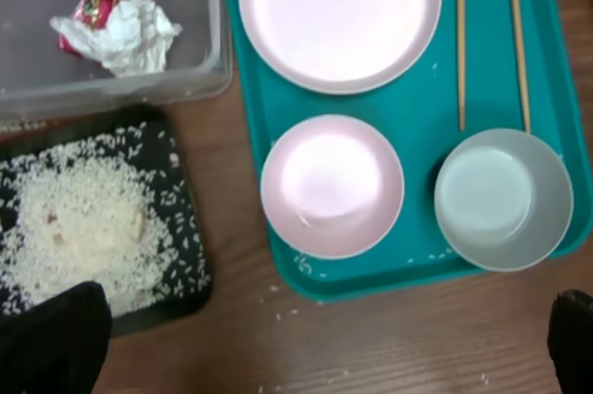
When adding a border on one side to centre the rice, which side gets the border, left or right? Left.
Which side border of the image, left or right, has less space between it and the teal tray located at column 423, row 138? Right.
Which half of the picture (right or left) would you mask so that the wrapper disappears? Left.
